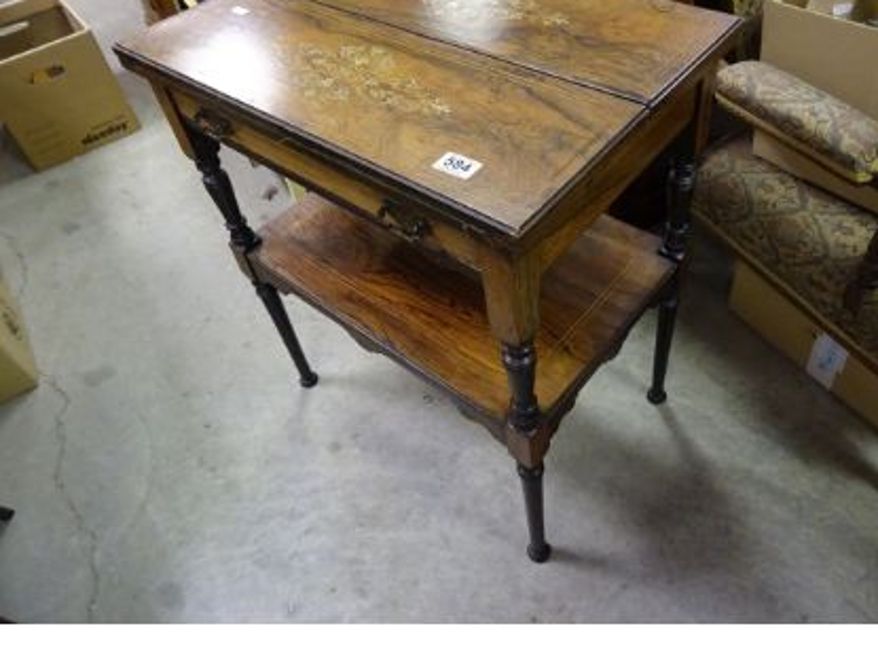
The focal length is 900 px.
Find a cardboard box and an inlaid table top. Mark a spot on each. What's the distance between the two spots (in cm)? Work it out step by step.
Cardboard box: at (811, 345), depth: about 136.3 cm
Inlaid table top: at (436, 70), depth: about 94.2 cm
Gap in the image plane: about 63.1 cm
Depth gap = 136.3 - 94.2 = 42.1 cm
Straight-line distance = sqrt(gap in the image plane^2 + depth gap^2) = sqrt(63.1^2 + 42.1^2) = 75.9 cm
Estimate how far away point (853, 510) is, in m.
1.246
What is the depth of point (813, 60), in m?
1.149
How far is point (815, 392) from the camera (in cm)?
138.7
